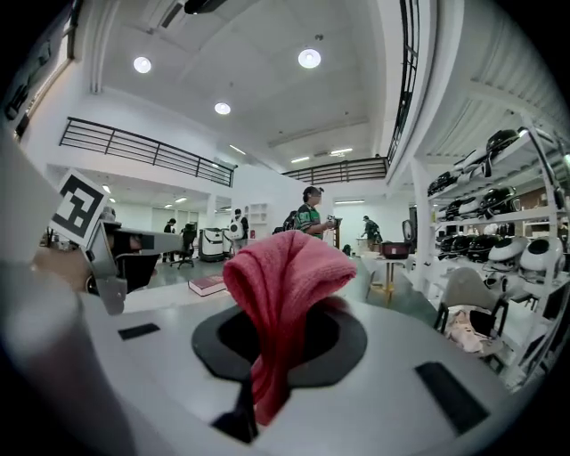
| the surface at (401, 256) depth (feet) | 4.3 |
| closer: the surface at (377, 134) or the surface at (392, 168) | surface at (392, 168) |
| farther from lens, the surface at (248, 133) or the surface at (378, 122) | surface at (248, 133) |
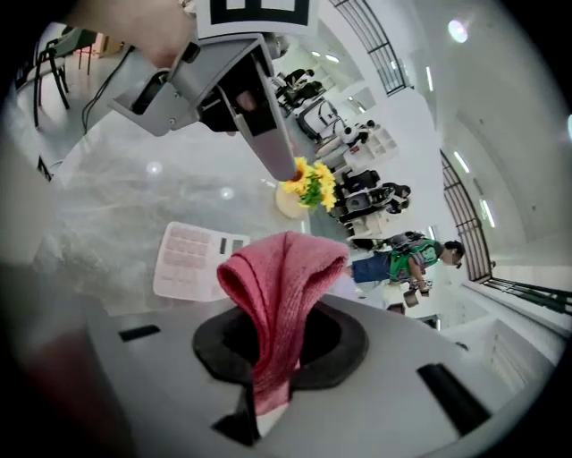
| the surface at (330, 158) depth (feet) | 11.5 |
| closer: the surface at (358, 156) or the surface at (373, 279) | surface at (373, 279) |
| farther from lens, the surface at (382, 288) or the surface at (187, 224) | surface at (382, 288) |
